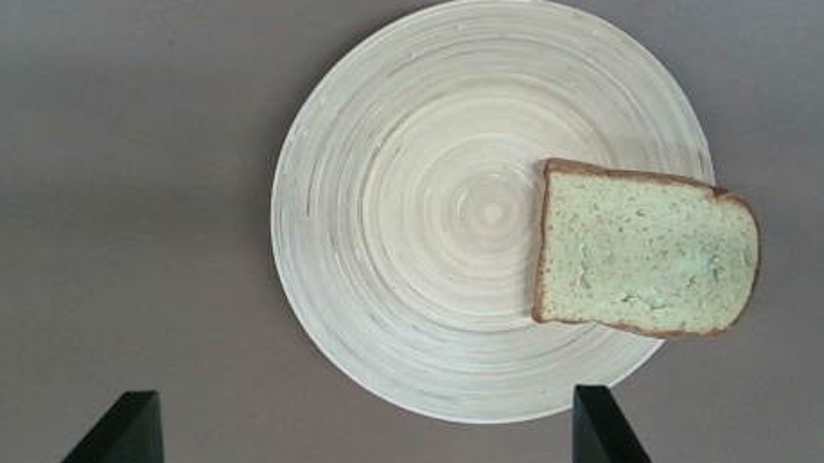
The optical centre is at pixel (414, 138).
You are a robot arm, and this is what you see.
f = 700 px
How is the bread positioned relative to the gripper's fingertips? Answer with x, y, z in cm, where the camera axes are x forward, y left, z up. 29.8, -16.5, -1.3
